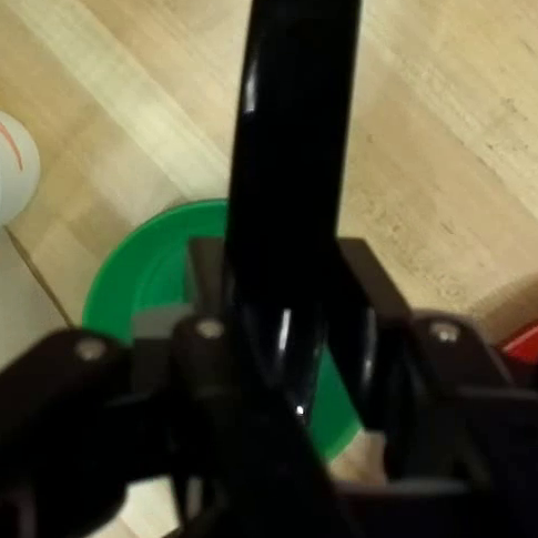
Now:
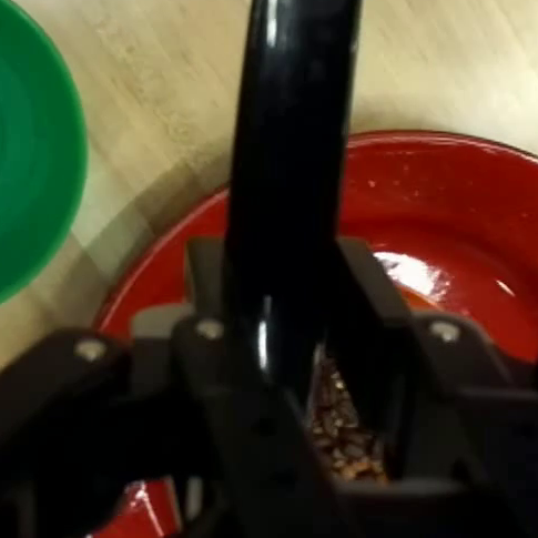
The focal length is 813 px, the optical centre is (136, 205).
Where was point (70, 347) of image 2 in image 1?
on the gripper
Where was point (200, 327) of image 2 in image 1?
on the gripper
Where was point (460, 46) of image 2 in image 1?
out of view
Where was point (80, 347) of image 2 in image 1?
on the gripper
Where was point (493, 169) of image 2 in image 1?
out of view
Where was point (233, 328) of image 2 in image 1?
on the gripper
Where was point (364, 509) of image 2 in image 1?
on the gripper
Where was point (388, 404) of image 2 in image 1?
on the gripper
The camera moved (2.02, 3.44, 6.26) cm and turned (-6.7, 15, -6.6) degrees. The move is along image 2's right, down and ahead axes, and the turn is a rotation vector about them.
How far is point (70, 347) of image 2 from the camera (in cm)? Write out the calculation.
In image 1: it moves with the camera, so can't triangulate
Estimated depth ≈ 11.7 cm
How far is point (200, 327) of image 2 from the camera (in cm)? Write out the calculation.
In image 1: it moves with the camera, so can't triangulate
Estimated depth ≈ 12.5 cm
